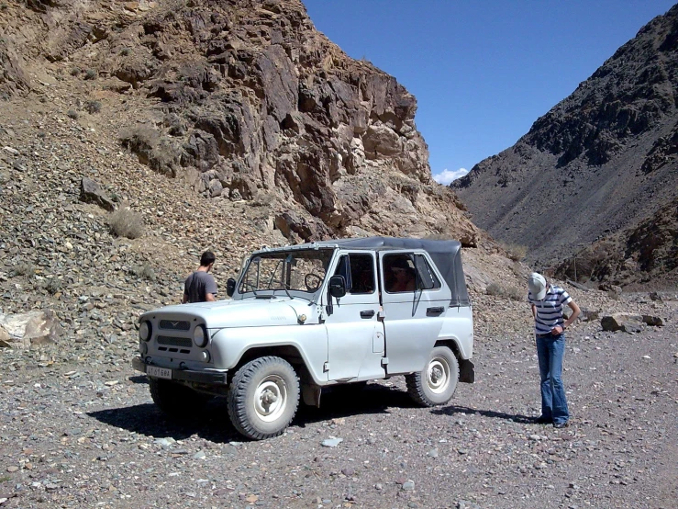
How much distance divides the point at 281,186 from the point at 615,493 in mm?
17417

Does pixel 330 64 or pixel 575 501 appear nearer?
pixel 575 501

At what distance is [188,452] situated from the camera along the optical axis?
19.0 ft

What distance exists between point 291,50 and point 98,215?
475 inches

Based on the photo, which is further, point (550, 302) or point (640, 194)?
point (640, 194)

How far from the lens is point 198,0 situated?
2384 centimetres

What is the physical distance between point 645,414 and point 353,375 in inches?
142

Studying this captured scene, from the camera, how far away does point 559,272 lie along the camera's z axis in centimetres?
5512

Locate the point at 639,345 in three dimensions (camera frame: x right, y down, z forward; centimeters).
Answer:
(695, 212, 1410)

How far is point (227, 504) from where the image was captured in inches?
181

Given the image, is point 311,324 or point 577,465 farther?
point 311,324

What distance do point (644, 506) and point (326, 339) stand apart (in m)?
3.42

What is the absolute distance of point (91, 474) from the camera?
5055 millimetres

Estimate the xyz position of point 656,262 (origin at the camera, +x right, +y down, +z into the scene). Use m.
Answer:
(24.32, 0.60, 46.62)

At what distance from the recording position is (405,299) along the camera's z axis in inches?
303

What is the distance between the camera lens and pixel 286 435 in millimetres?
6484

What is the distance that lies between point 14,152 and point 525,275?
22.6 m

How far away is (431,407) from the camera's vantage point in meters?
7.92

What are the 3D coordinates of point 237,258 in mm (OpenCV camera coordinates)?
(-2661, 108, 15898)

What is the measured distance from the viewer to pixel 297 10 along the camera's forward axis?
25.1m

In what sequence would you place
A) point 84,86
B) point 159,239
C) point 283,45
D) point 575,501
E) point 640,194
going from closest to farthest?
point 575,501 < point 159,239 < point 84,86 < point 283,45 < point 640,194

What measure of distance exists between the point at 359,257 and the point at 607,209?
72608 millimetres

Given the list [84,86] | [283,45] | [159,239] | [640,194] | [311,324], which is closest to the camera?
[311,324]
